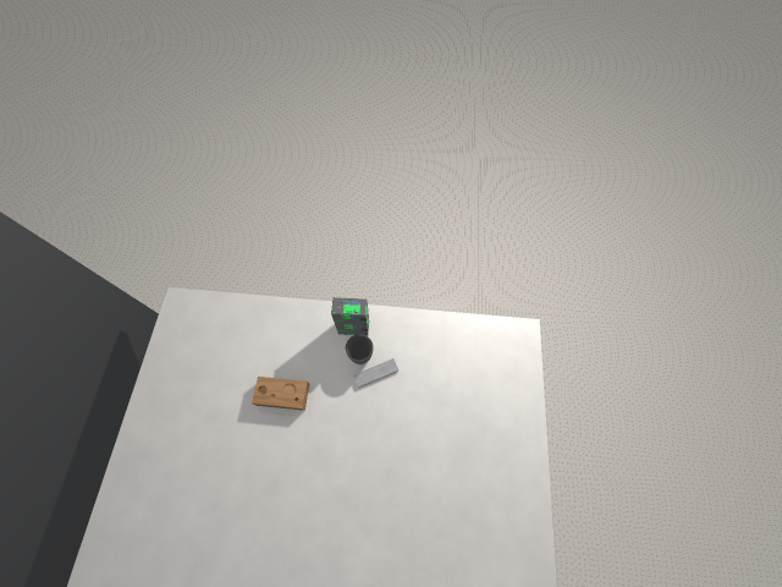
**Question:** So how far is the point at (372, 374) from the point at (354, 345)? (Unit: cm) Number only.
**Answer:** 8

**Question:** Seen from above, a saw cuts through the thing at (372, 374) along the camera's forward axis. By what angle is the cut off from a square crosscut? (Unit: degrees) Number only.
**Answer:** 23

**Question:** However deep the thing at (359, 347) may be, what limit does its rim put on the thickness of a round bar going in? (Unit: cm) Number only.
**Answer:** 6

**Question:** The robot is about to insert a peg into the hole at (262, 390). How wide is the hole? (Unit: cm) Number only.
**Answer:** 2

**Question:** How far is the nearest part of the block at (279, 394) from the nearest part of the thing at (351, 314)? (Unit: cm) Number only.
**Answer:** 13

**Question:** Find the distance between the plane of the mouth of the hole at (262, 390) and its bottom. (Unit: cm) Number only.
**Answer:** 1

